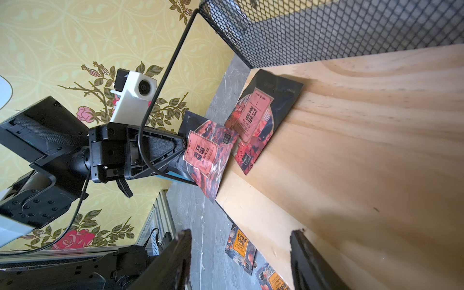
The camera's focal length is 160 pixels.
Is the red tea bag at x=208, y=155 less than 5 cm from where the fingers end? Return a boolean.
false

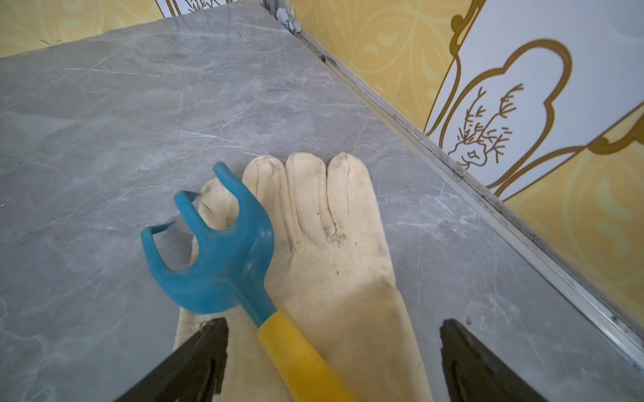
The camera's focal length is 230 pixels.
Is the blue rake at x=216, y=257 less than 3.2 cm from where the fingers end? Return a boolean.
false

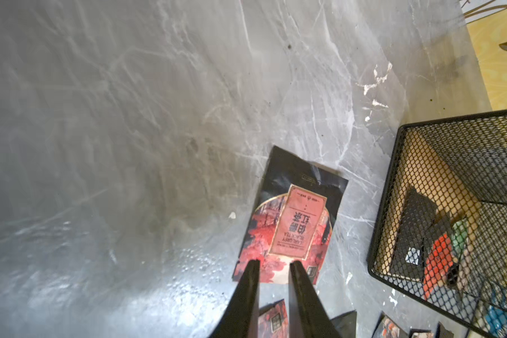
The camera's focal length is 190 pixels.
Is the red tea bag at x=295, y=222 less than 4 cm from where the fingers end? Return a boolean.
false

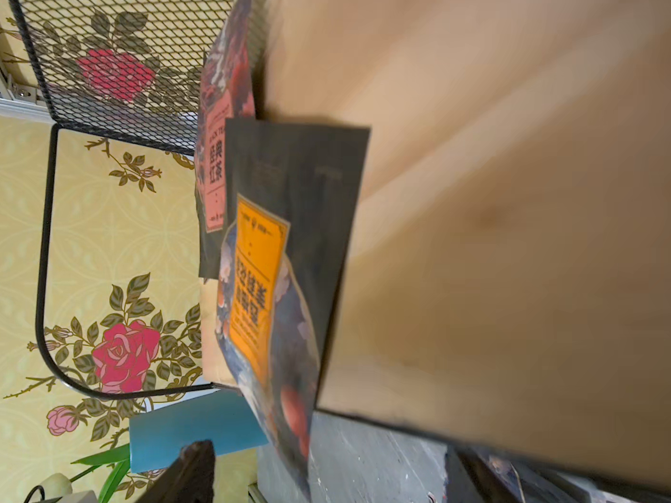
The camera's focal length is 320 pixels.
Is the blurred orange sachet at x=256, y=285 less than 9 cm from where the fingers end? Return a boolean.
true

